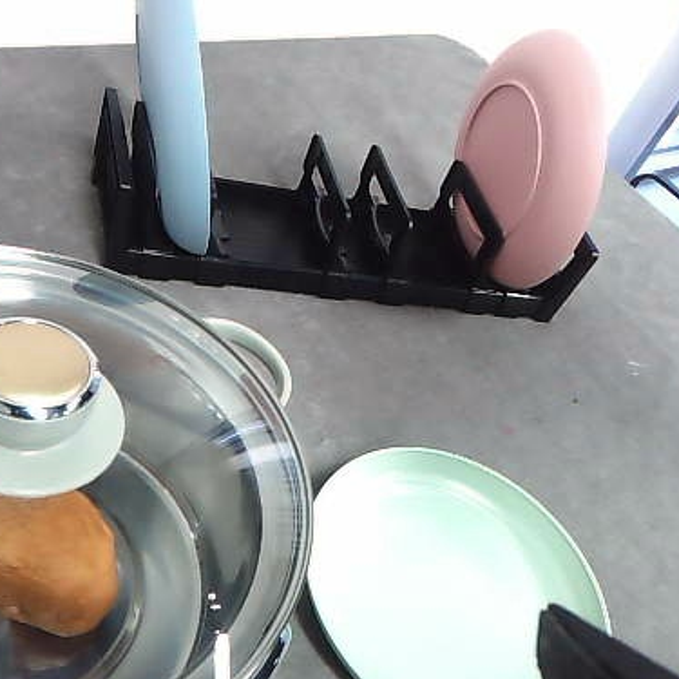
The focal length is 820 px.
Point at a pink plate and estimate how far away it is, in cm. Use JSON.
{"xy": [527, 156], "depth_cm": 65.0}
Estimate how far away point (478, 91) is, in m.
0.71
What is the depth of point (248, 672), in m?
0.30
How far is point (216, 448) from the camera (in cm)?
40.4
